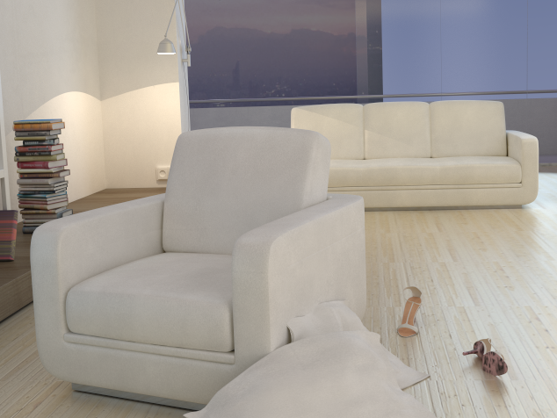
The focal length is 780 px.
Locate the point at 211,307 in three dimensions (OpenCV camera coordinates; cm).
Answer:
(-20, 30, 238)

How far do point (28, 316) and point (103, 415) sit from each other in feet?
4.28

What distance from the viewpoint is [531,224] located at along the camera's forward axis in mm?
5431

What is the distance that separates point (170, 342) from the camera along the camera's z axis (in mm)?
2461

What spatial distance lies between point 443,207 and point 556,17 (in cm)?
392

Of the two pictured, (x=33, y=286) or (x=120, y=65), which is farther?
(x=120, y=65)

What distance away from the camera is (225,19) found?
46.4 feet

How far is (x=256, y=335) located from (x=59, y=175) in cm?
287

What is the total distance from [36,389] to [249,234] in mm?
1001

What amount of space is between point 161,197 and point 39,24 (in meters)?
3.06

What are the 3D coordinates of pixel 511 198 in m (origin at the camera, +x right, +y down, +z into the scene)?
(1.84, -0.08, 6.09)

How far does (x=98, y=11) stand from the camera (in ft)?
22.3

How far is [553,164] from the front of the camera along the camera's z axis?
29.7 ft

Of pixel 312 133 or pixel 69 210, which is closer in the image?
pixel 312 133

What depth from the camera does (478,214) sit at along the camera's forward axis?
5910mm

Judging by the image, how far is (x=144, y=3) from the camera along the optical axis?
6751 millimetres

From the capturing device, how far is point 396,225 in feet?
18.4

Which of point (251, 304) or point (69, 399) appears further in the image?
point (69, 399)

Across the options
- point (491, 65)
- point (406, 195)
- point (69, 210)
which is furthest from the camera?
point (491, 65)

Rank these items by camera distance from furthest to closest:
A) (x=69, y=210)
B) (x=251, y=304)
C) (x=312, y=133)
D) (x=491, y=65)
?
1. (x=491, y=65)
2. (x=69, y=210)
3. (x=312, y=133)
4. (x=251, y=304)

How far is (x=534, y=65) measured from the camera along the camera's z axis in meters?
8.93

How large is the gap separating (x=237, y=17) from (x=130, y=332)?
40.7 feet

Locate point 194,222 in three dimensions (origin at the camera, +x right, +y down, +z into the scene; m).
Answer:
(-0.32, 0.05, 3.02)
